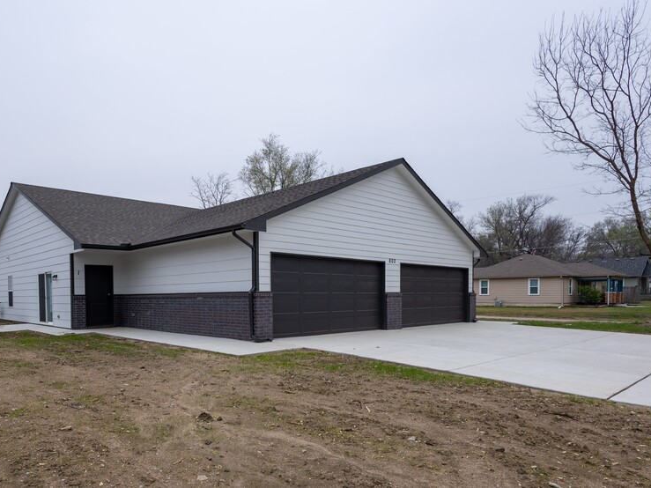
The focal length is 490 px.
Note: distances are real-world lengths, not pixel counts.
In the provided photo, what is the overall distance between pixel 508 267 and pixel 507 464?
37067mm

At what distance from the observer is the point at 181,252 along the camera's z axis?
13.8 metres

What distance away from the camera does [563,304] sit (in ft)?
114

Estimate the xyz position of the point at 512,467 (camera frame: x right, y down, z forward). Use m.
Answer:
(1.42, 1.69, 3.71)

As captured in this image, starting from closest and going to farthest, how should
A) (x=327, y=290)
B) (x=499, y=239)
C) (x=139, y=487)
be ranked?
(x=139, y=487) → (x=327, y=290) → (x=499, y=239)

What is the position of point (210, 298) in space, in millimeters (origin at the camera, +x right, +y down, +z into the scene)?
(-2960, 1400, 12578)

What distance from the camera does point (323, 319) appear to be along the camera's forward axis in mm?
13211

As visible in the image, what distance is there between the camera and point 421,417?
196 inches

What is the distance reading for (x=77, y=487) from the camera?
3.23 meters

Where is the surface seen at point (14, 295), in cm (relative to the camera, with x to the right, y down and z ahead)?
(-1275, 211, 1988)

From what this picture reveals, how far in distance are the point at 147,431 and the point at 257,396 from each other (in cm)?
157

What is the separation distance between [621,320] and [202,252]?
1777cm

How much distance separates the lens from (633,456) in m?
3.99

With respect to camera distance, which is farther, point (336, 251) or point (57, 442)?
point (336, 251)

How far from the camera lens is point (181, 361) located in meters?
8.53

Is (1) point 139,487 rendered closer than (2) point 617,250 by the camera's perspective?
Yes

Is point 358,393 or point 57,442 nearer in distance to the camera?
point 57,442

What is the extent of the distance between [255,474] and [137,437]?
143 centimetres

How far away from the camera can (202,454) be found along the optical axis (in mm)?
3916

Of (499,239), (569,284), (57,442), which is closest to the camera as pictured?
(57,442)

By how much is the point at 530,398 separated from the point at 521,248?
51.5 meters

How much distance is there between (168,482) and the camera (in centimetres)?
336

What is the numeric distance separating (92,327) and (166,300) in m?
3.20
